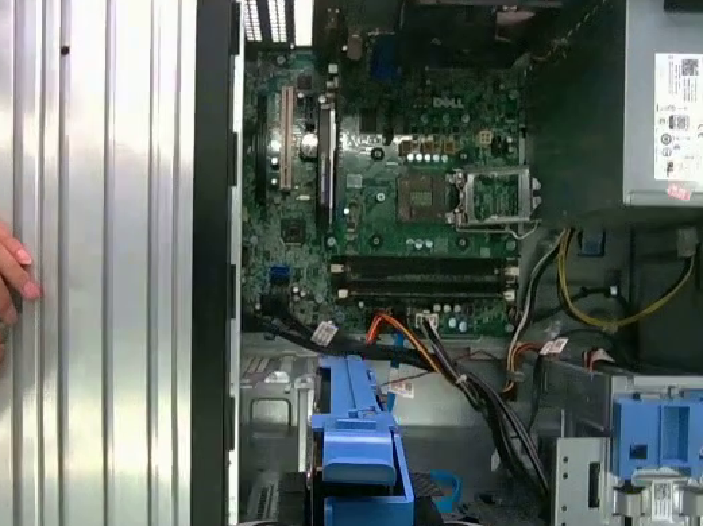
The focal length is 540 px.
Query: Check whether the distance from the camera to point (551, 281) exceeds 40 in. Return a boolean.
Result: false
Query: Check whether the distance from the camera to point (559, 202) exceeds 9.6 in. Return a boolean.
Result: true
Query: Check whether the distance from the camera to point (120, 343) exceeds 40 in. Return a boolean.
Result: false
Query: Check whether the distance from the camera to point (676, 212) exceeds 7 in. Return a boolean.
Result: true
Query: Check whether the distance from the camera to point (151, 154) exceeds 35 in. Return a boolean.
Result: false
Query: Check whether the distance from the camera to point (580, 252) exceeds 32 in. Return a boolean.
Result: false
